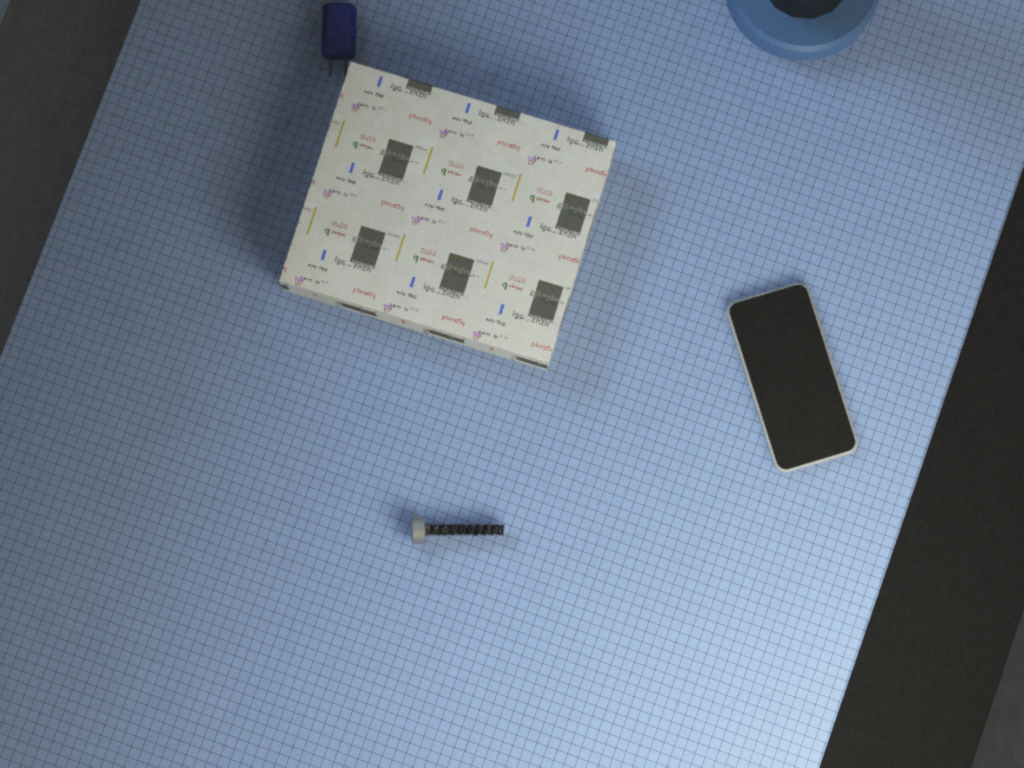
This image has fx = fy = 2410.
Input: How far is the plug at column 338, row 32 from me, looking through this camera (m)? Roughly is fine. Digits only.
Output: 2.0
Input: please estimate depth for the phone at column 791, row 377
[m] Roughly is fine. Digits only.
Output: 2.0
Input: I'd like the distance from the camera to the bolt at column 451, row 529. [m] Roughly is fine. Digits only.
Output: 1.9
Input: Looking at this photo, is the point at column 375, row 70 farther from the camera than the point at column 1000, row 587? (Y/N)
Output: N
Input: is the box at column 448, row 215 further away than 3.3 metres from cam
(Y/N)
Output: N
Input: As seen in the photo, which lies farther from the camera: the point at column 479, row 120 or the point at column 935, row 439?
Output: point at column 935, row 439
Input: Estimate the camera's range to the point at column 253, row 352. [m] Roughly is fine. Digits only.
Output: 2.0
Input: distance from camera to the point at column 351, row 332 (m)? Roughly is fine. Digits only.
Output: 2.0
